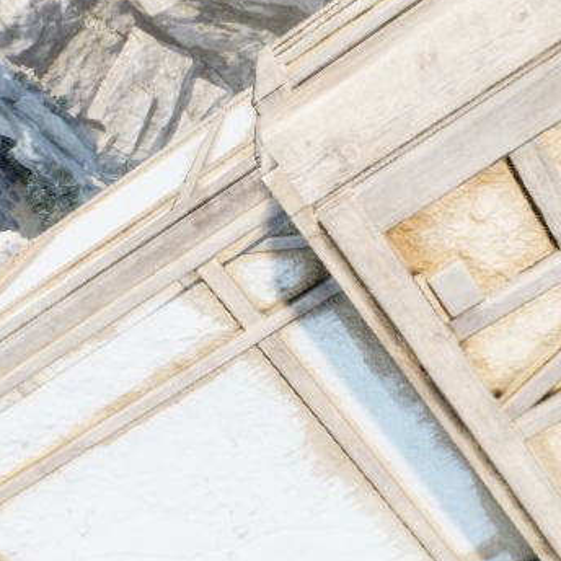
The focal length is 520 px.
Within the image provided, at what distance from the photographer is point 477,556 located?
2990 millimetres

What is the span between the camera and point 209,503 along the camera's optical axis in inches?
108

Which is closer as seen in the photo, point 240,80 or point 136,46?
point 136,46

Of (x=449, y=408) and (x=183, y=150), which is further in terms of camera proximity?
(x=183, y=150)

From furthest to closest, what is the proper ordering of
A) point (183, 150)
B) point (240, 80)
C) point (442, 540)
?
point (240, 80) → point (183, 150) → point (442, 540)

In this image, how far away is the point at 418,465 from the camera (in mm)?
2696

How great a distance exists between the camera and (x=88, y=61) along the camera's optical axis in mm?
27724

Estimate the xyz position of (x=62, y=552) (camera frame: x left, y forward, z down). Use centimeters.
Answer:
(106, 285, 127)

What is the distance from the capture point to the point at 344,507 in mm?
2799

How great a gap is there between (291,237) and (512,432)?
102 centimetres

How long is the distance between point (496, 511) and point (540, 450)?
1140 millimetres

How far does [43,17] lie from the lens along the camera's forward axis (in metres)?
24.7

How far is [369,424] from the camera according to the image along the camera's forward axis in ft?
8.44

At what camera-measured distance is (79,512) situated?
8.99 feet

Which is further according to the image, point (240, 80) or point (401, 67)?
point (240, 80)

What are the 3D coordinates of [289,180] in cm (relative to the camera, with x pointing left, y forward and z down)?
(-3, 146, -29)

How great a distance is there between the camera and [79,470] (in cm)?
262

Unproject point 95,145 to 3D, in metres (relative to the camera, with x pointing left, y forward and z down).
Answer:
(3.64, 9.97, -2.69)

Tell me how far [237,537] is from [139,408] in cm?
91

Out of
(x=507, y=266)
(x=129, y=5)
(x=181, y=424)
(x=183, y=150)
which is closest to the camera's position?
(x=507, y=266)

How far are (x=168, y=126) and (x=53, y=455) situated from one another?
32394 mm

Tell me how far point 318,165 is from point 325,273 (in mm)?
828

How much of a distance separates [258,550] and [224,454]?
621mm
